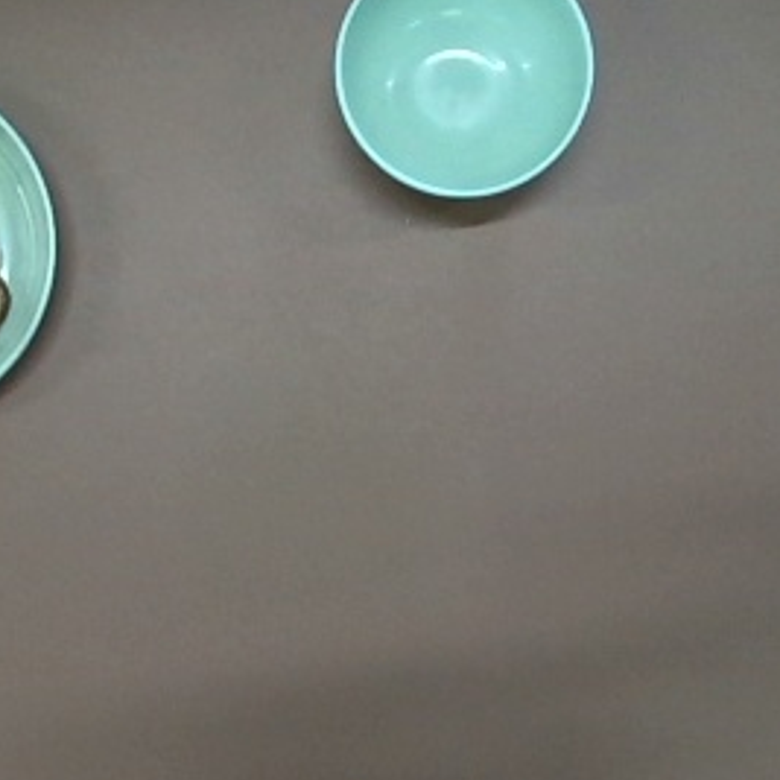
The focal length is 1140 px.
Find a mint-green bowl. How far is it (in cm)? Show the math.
Position in the image: (463, 45)
Edge pixels: (337, 68), (591, 68)
Size in the image = 591 - 337 = 254 px
Actual size ≈ 13.4 cm
Distance from the camera = focal length × actual size / size in the image = 1140 × 13.4 / 254 = 60.1 cm
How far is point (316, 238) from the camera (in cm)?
64.7
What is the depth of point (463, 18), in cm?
62.0
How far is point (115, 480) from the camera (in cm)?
65.8
